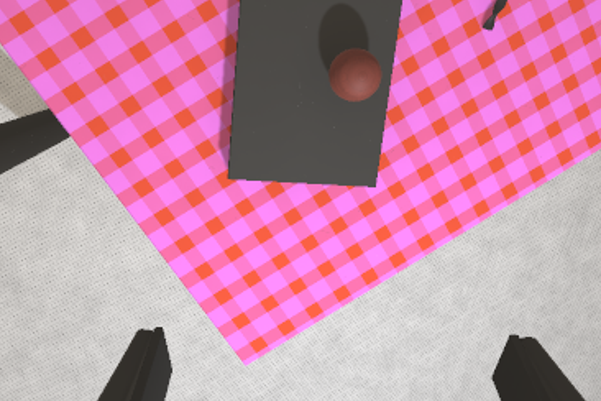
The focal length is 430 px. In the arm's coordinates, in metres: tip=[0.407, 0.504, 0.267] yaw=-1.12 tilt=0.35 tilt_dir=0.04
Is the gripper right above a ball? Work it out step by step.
Ball: at (355, 74)
Going straight down, the gripper lands at: (258, 134)
Gap right in the image ≈ 0.073 m
Gap up in the image ≈ 0.054 m
Image right, in the arm's axes = (cos(yaw), sin(yaw)) = (cos(-1.12), sin(-1.12)) = (0.436, -0.900)
Image up, in the arm's axes = (-sin(yaw), cos(yaw)) = (0.900, 0.436)
Move = gap right × image right + gap up × image up = 0.073 × (0.436, -0.900) + 0.054 × (0.900, 0.436) = (0.080, -0.042) m
New position = tip + move = (0.407, 0.504) + (0.080, -0.042) = (0.487, 0.462) m
Distance to move = √(0.080² + (-0.042)²) = 0.090 m
Lined up (within 0.02 m)? 0.090 ≥ 0.02, so no
